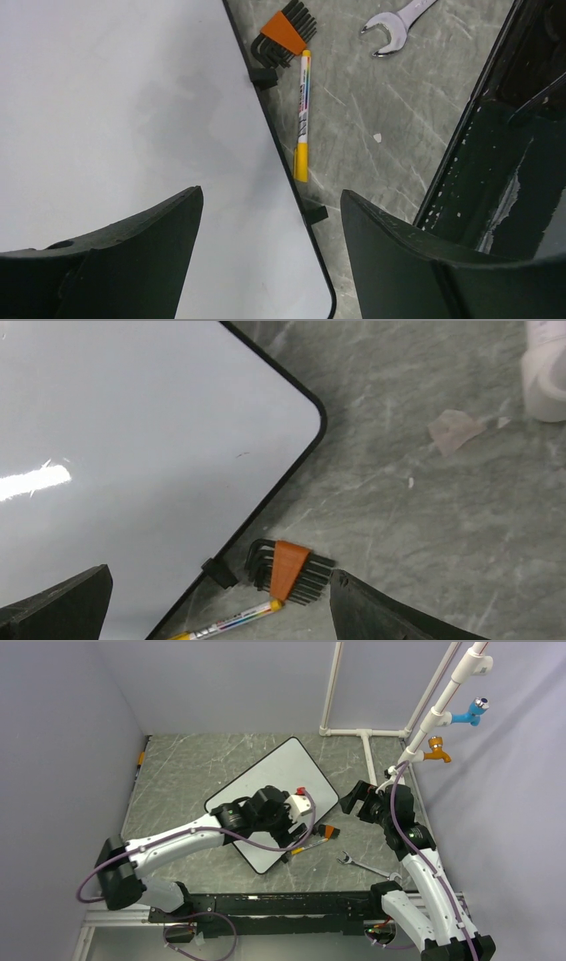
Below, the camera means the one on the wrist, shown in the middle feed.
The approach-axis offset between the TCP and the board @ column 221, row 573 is 10.5 centimeters.
